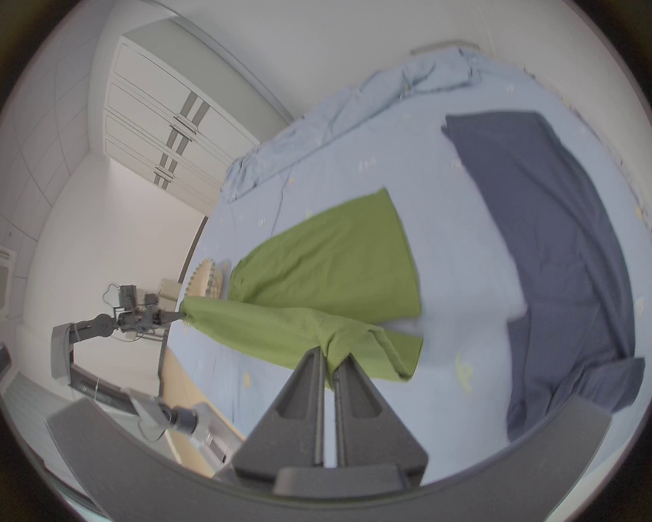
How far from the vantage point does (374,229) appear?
1.043ft

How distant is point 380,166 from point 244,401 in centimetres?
65.8

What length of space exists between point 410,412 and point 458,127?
54.7cm

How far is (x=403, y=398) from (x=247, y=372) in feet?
1.166

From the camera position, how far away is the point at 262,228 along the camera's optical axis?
580 millimetres

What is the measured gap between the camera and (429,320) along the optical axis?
21.6 centimetres

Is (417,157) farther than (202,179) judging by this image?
No

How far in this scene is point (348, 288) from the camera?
29.7 centimetres

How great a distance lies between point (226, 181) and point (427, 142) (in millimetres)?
1194

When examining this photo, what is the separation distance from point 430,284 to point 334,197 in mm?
303

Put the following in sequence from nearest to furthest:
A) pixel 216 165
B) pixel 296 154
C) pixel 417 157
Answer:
pixel 417 157 → pixel 296 154 → pixel 216 165

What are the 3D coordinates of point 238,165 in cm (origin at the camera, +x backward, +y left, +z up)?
(-101.1, 57.6, 63.9)

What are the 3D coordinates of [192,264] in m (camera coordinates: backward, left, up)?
(-1.006, 0.887, -0.021)

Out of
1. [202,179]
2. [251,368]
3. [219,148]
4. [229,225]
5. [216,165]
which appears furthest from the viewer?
[202,179]

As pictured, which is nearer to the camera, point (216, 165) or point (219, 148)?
point (219, 148)

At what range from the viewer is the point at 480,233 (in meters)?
0.212

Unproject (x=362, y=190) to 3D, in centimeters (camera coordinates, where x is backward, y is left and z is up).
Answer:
(-38.3, -8.6, 16.4)

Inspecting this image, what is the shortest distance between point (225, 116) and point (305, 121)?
752mm

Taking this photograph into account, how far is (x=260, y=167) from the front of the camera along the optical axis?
792 millimetres

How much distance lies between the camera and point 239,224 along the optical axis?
0.727 meters

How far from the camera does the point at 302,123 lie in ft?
2.313

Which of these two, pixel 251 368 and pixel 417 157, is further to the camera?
pixel 251 368

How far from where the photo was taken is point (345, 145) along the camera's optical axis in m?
0.501
